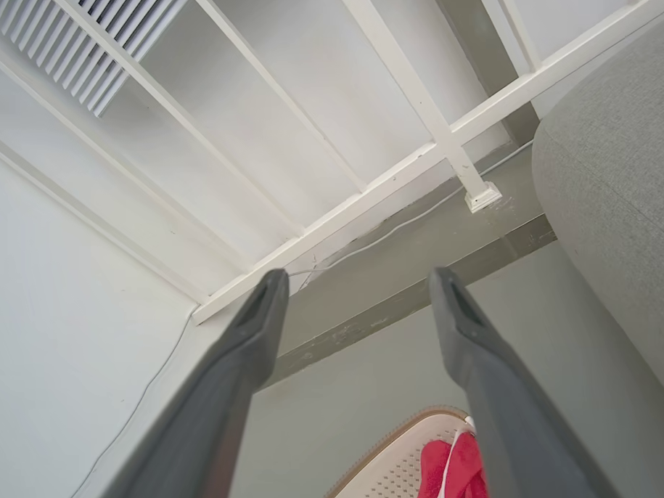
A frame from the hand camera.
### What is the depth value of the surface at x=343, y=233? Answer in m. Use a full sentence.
From the lens, the surface at x=343, y=233 is about 1.110 m away.

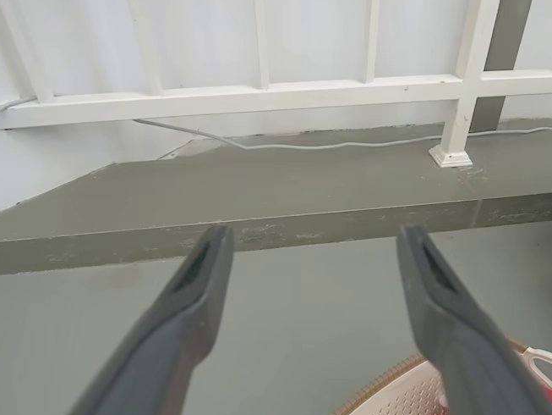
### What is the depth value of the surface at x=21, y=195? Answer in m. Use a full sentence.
From the lens, the surface at x=21, y=195 is about 0.829 m away.

